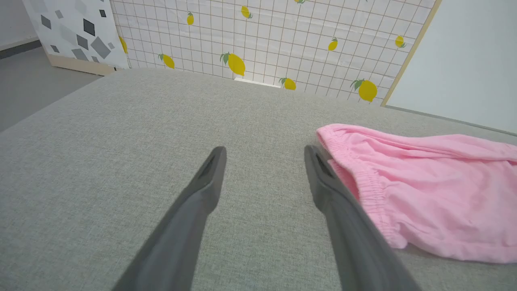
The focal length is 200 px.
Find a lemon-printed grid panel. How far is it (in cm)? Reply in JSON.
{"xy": [262, 40], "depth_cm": 74.6}
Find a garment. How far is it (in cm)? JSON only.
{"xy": [436, 194], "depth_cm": 19.9}
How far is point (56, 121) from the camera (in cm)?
25.0
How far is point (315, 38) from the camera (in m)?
0.705
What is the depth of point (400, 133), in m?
0.296
